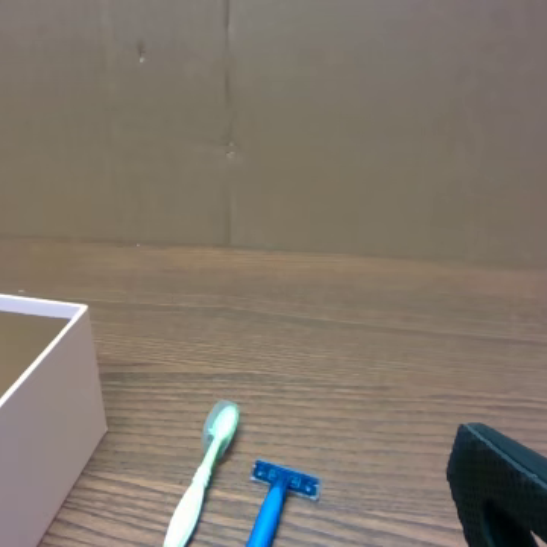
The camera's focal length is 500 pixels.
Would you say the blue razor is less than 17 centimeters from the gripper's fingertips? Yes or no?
no
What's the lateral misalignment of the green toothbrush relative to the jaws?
1 centimeter to the right
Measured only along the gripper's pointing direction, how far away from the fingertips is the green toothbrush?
about 19 centimeters
